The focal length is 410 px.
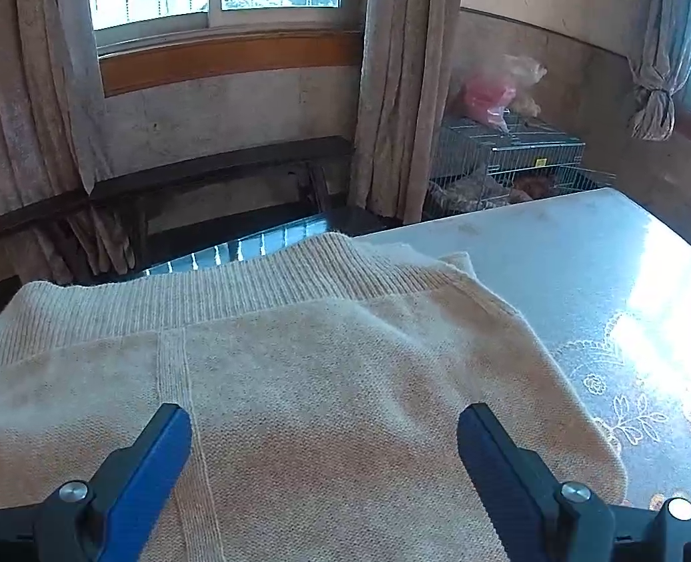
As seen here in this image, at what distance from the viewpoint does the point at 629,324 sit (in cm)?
37.3

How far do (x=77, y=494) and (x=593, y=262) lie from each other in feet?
1.82

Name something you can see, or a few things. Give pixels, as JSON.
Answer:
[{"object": "bench", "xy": [243, 163]}, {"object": "cream knitted sweater", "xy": [265, 440]}]

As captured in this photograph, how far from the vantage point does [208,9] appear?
108.5 centimetres

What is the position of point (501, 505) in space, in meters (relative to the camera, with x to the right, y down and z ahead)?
(0.037, 0.052, 0.081)

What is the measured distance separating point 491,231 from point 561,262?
0.10 metres

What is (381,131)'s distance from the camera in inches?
58.61

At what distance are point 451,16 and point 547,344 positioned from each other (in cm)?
123.9

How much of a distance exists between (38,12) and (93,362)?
1.26m

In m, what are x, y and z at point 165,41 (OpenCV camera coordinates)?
(-0.574, -0.790, 1.073)

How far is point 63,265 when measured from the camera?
4.309 ft

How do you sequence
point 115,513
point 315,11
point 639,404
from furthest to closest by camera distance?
point 315,11, point 639,404, point 115,513

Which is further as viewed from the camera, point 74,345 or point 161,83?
point 161,83

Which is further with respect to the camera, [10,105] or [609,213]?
[10,105]

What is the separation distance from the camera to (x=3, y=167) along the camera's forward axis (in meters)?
1.00

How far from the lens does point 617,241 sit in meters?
0.51

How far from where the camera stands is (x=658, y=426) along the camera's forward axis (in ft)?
0.88

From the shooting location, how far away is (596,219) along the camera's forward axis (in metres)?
0.56
